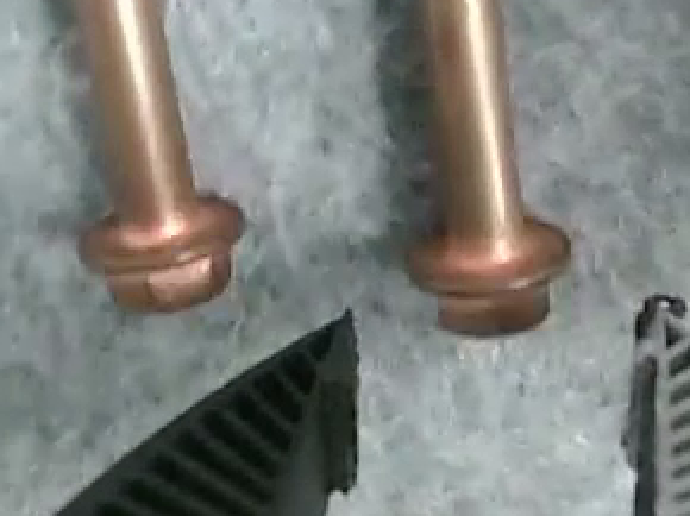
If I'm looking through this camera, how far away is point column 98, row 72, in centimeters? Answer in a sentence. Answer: The camera is separated from point column 98, row 72 by 12.7 centimeters.
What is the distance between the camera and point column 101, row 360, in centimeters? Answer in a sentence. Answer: The range from the camera to point column 101, row 360 is 15.7 centimeters.
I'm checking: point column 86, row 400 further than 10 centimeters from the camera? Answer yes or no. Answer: Yes
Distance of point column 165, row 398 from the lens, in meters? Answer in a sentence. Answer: From the viewpoint of this photo, point column 165, row 398 is 0.159 meters away.
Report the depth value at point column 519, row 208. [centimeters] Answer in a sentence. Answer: Point column 519, row 208 sits 13.1 centimeters from the camera.
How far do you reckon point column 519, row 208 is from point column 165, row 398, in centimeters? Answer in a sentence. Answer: Measured in 3D, the distance from point column 519, row 208 to point column 165, row 398 is 6.1 centimeters.
